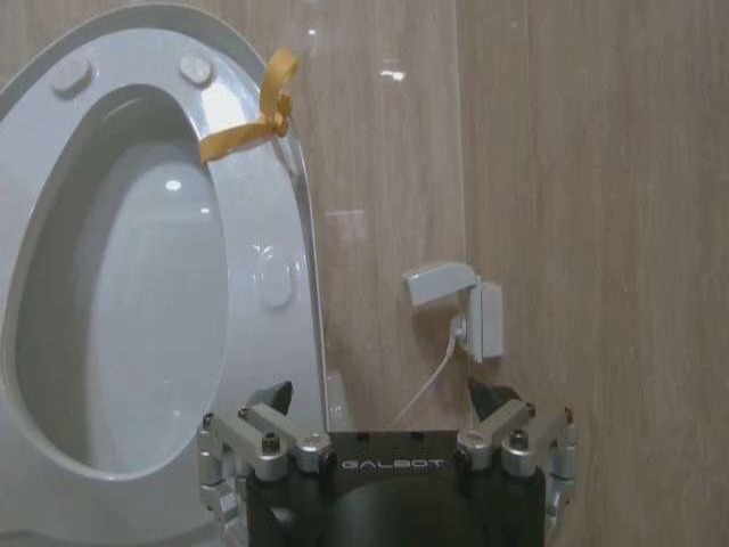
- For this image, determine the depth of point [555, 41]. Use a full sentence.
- The camera sees point [555, 41] at a depth of 448 mm.
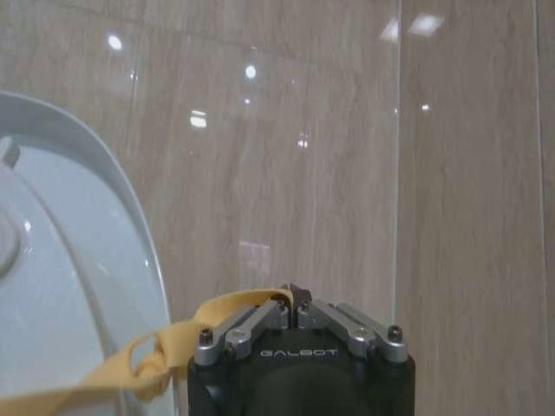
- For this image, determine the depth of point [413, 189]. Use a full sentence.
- The camera sees point [413, 189] at a depth of 466 mm.
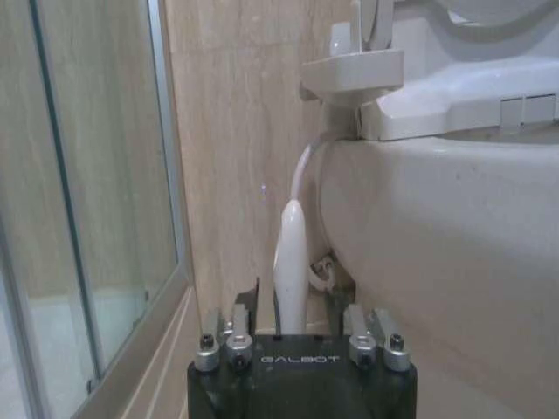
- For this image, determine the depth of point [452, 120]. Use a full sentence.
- The camera sees point [452, 120] at a depth of 376 mm.
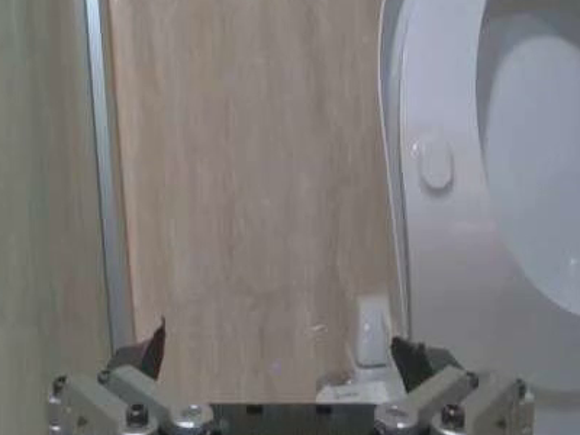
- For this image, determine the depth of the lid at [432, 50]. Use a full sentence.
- The camera sees the lid at [432, 50] at a depth of 509 mm.
